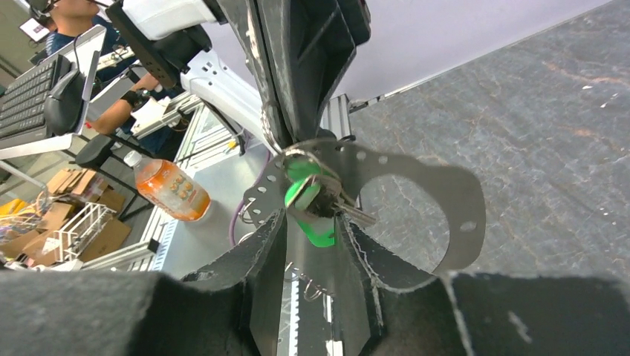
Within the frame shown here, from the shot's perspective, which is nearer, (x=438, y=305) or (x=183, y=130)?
(x=438, y=305)

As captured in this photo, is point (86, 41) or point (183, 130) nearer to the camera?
point (86, 41)

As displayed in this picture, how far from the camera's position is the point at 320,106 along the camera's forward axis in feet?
0.490

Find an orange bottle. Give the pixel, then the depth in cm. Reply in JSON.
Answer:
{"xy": [171, 189], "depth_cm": 67.4}

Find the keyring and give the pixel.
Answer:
[315,197]

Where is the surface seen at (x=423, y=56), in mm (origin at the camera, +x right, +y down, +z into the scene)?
(251, -281, 732)

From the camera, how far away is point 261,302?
74 mm

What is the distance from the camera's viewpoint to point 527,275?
0.368m

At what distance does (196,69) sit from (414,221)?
38.9cm

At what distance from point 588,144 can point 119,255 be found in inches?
36.91

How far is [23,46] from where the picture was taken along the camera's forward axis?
10.913 feet

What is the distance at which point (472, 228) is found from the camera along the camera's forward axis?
0.134 m

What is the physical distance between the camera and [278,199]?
0.145 m

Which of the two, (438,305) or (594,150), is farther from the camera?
(594,150)

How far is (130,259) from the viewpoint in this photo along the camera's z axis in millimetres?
762

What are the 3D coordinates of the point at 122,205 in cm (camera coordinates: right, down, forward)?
(-169.6, 23.7, 282.9)

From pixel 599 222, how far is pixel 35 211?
3.665 m

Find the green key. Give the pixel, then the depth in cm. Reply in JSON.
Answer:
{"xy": [318, 225], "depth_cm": 14.2}

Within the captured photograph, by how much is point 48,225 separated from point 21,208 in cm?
77.6

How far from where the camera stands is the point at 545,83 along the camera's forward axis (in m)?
0.527
